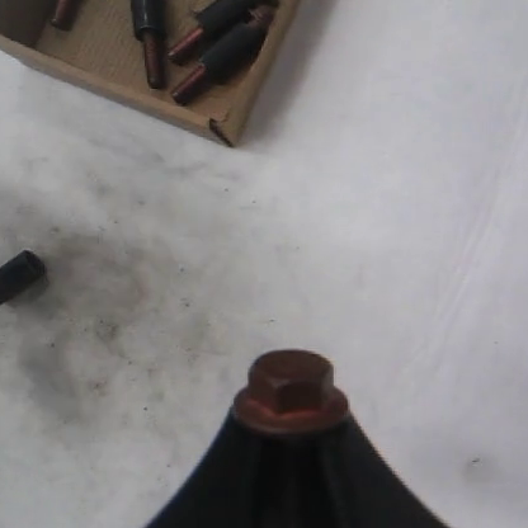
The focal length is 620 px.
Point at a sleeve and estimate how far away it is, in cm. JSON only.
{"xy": [10, 276], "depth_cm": 35.8}
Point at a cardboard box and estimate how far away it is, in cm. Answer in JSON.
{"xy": [112, 86], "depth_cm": 33.8}
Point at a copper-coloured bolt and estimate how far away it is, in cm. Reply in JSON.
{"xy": [291, 392], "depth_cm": 10.1}
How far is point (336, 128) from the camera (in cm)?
35.0
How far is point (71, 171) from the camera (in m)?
0.377
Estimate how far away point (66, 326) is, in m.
0.365
